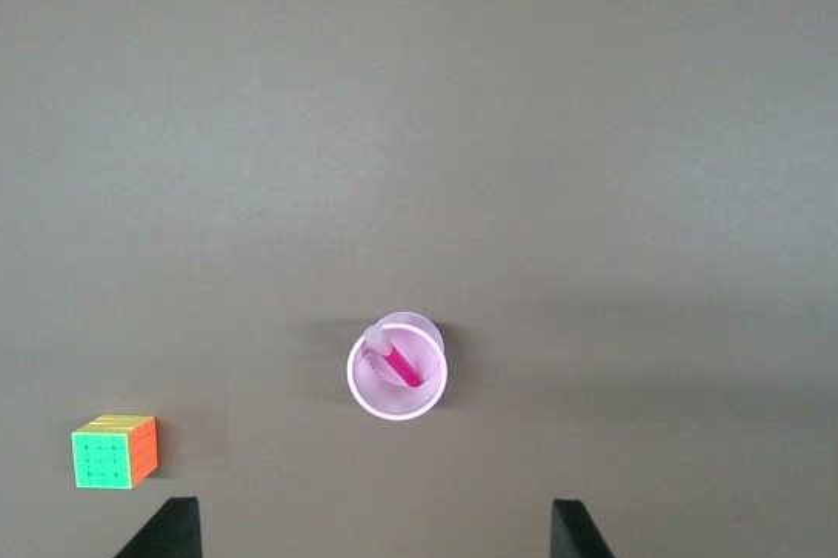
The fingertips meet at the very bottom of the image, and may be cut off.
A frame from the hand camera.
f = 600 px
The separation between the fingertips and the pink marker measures 0.397m.
